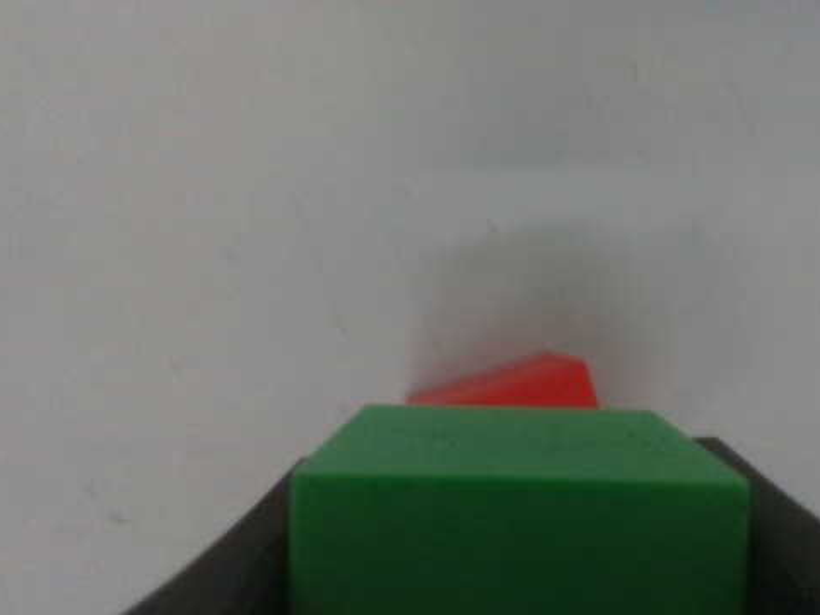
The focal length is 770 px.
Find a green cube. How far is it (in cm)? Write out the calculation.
Location: (499, 511)
Edges: (291, 510), (747, 510)
Apparent span = 747 - 291 = 456 px
True span ≈ 5.5 cm
Distance from the camera = focal length × true span / apparent span = 770 × 5.5 / 456 = 9.3 cm
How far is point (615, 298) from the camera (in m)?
0.27
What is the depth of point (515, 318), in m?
0.26
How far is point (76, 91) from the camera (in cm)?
24.0
